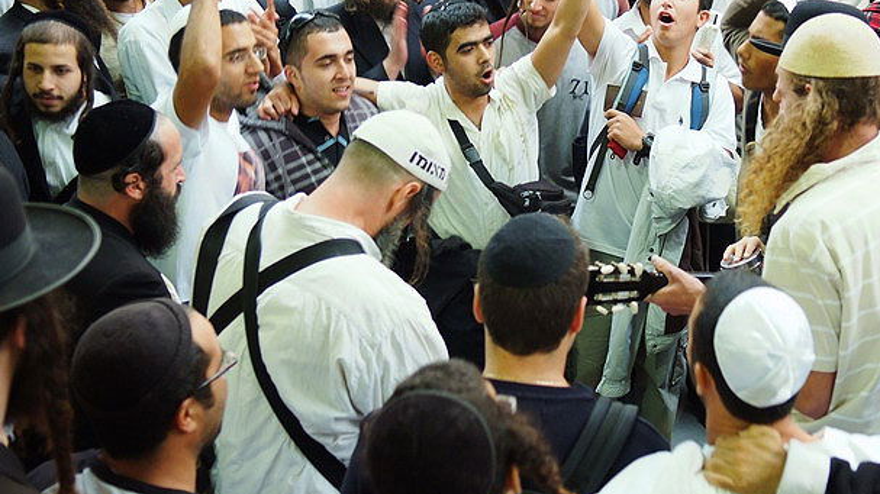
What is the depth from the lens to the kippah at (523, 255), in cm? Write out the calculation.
Edge pixels: (482, 251), (577, 251)
Real size across the view ≈ 14.7 cm
Apparent size = 577 - 482 = 95 px
Focal length ≈ 1510 px
Depth = focal length * real size / apparent size = 1510 * 14.7 / 95 = 233.7 cm
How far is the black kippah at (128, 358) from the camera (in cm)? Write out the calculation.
Edge pixels: (72, 377), (199, 377)
Real size across the view ≈ 17.8 cm
Apparent size = 199 - 72 = 127 px
Depth = focal length * real size / apparent size = 1510 * 17.8 / 127 = 211.6 cm
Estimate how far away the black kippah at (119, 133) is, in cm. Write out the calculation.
Edge pixels: (73, 134), (152, 133)
Real size across the view ≈ 14.0 cm
Apparent size = sqrt((152 - 73)^2 + (134 - 133)^2) = 79 px
Depth = focal length * real size / apparent size = 1510 * 14.0 / 79 = 267.6 cm
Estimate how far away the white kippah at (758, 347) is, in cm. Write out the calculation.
Edge pixels: (764, 286), (764, 409)
Real size across the view ≈ 16.6 cm
Apparent size = 409 - 286 = 123 px
Depth = focal length * real size / apparent size = 1510 * 16.6 / 123 = 203.8 cm
